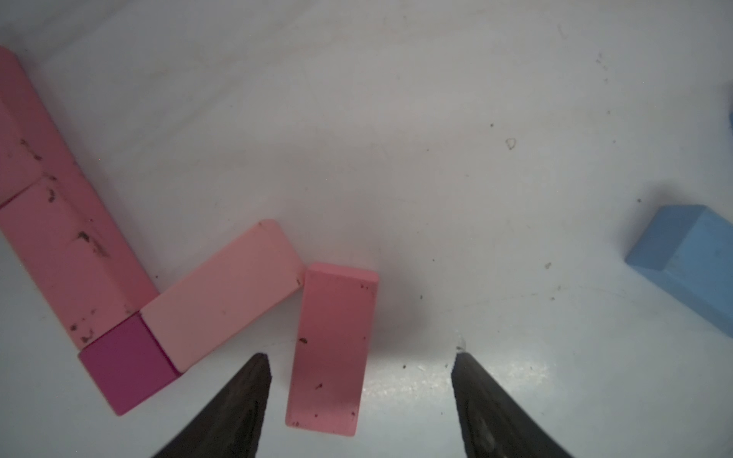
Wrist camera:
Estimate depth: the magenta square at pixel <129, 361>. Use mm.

About 102 mm.

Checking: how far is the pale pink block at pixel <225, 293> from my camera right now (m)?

0.100 m or so.

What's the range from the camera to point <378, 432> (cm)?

11.9 cm from the camera.

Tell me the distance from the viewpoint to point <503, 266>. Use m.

0.113 m from the camera.

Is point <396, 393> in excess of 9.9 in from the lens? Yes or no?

no

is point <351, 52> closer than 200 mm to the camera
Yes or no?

yes

